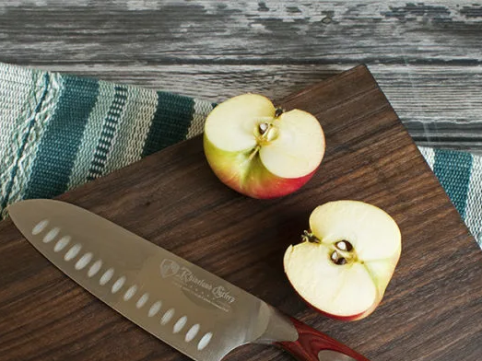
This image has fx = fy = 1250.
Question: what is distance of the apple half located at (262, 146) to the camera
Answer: About 76.7 cm.

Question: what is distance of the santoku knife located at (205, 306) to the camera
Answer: About 76.7 cm.

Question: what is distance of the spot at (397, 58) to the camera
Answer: About 93.1 cm.

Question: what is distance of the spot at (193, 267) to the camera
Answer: About 77.7 cm.

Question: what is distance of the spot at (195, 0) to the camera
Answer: About 93.6 cm.

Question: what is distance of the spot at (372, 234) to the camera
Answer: About 75.1 cm.

